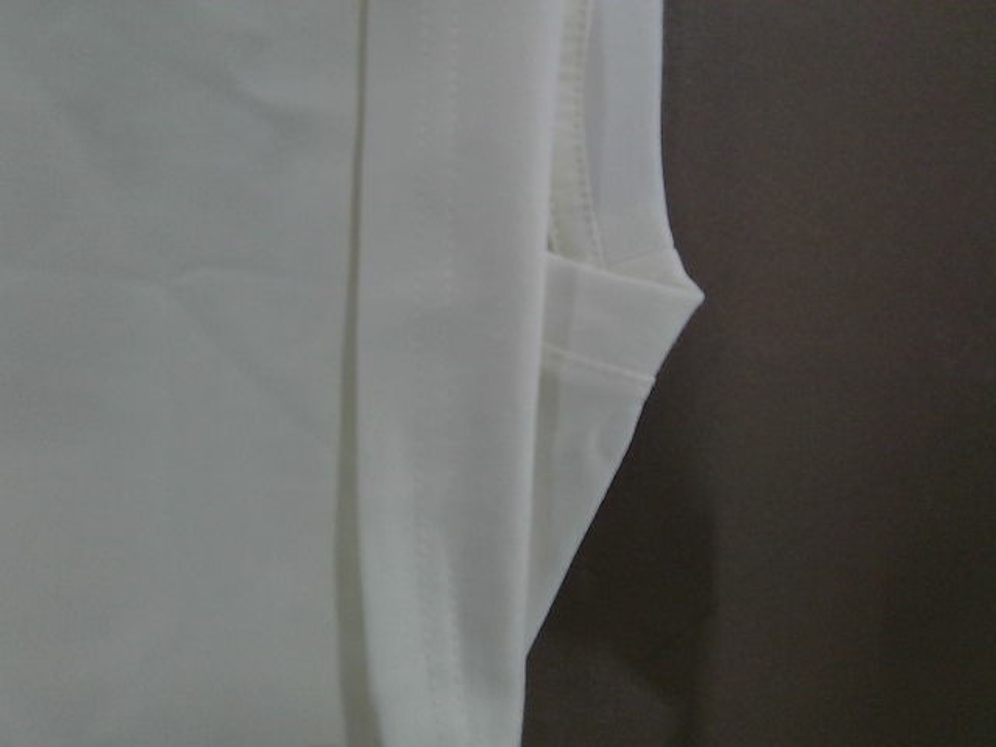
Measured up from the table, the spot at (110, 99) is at 0.0 centimeters.
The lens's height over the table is 16.0 centimeters.
